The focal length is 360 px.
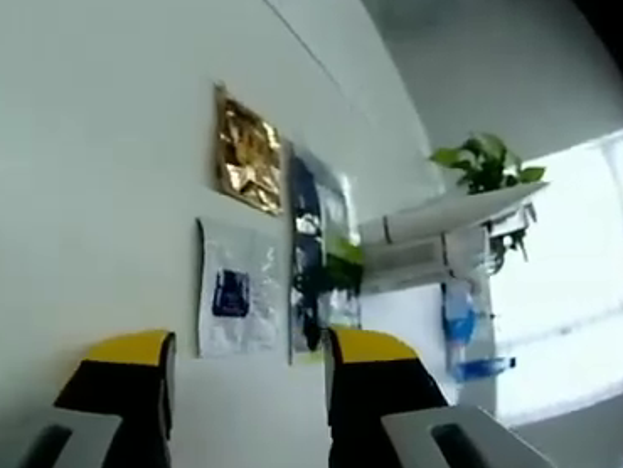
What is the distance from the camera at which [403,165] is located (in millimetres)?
688

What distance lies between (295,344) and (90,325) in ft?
0.42

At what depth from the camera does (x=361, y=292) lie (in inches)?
12.83

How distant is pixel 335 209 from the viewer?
29.4 centimetres

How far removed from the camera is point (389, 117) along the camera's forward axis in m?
0.68

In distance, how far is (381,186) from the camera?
0.47 metres

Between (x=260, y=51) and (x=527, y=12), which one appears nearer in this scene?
(x=260, y=51)

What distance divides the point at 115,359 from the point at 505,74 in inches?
116.52

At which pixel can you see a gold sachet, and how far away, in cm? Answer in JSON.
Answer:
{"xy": [248, 148], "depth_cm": 19.5}

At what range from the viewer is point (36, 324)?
8.2cm

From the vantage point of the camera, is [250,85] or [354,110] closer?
[250,85]

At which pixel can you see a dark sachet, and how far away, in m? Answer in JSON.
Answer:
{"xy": [310, 207], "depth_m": 0.250}

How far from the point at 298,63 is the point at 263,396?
0.897 ft

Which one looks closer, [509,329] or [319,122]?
[319,122]

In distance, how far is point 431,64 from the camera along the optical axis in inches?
101.24

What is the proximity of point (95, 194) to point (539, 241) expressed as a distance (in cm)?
254.3

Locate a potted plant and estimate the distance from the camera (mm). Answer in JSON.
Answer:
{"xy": [484, 167], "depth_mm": 940}

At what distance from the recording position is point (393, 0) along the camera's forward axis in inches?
110.47

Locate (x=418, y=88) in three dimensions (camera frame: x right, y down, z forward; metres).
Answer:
(0.889, -1.112, 2.597)

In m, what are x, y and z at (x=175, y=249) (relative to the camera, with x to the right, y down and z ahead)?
(-0.055, 0.008, 0.141)
